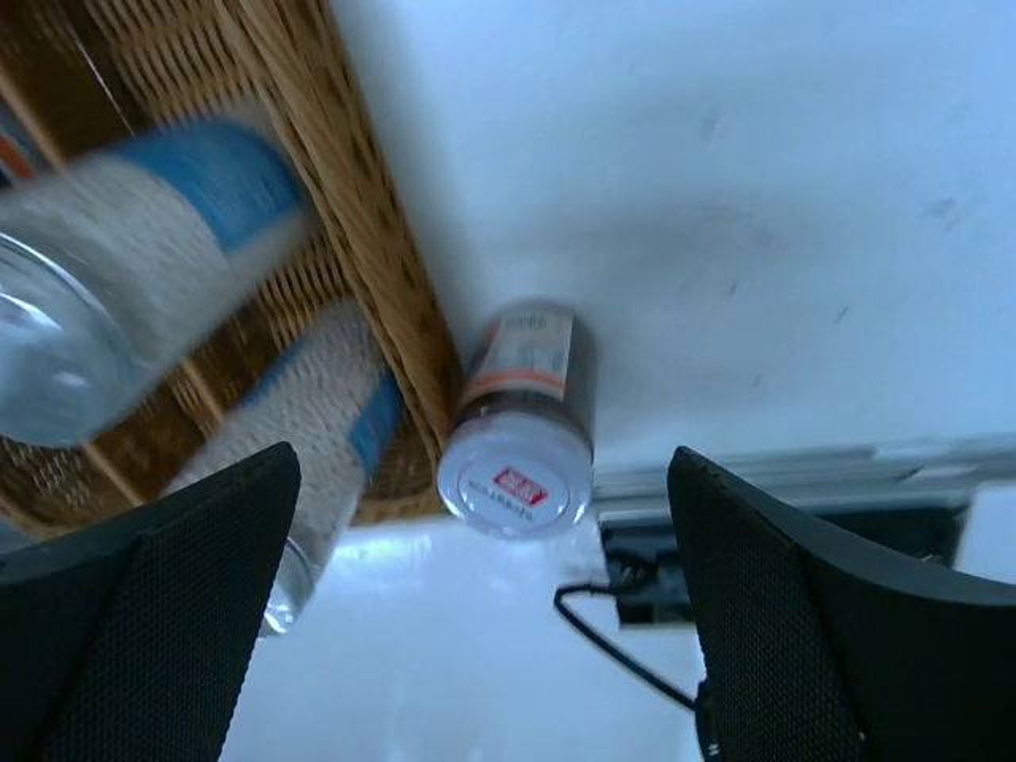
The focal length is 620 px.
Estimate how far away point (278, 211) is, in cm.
21.2
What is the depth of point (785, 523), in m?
0.097
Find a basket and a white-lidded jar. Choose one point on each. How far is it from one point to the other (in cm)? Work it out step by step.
Basket: pixel (92, 70), depth ≈ 24.1 cm
White-lidded jar: pixel (516, 464), depth ≈ 23.5 cm
Gap in the image plane ≈ 22.6 cm
Depth gap = 24.1 - 23.5 = 0.6 cm
Distance = √(gap in the image plane² + depth gap²) = √(22.6² + 0.6²) = 22.6 cm
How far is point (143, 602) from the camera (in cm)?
8.7
